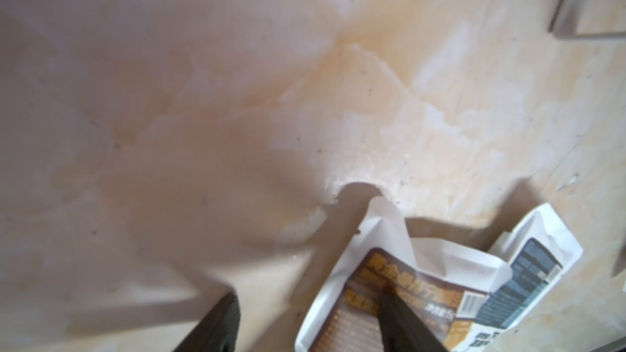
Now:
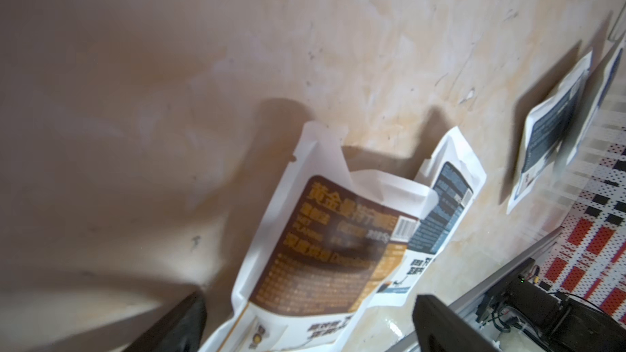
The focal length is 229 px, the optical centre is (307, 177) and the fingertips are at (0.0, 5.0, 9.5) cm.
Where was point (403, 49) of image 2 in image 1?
[492, 159]
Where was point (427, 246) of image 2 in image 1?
[498, 321]
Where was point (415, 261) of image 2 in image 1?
[481, 335]
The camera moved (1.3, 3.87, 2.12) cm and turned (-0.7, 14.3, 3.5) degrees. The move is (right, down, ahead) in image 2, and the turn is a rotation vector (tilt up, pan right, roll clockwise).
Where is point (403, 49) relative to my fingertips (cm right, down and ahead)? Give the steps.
Same point in image 1: (492, 159)
Lens distortion: small
Without the rotation = (492, 159) rotated by (0.7, -14.3, -3.5) degrees = (411, 151)
Disparity in y = 151 - 49 = 102 px
Pixels from centre = 151 - 177 = -26 px
Depth = (focal length * move down - pixels from centre * move ahead) / disparity = (229 * 3.87 - (-26) * 2.12) / 102 = (886.23 - (-55.12)) / 102 = 941.35 / 102 = 9.2 cm
Right of the camera ≈ 3.8 cm
Down from the camera ≈ -4.9 cm
Offset = (right, down, depth) - fingertips = (3.8, -4.9, 9.2) - (0.0, 5.0, 9.5) = (3.8, -9.9, -0.3) cm
If I closed now, would that point be between the fingertips? no
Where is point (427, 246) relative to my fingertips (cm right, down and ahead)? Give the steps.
Same point in image 1: (498, 321)
Lens distortion: small, but non-square pixels can throw off triangulation
Depth ≈ 15.6 cm
Right of the camera ≈ 8.1 cm
Down from the camera ≈ 4.4 cm
Offset = (right, down, depth) - fingertips = (8.1, 4.4, 15.6) - (0.0, 5.0, 9.5) = (8.1, -0.6, 6.1) cm
If I closed now, would that point be between the fingertips? no
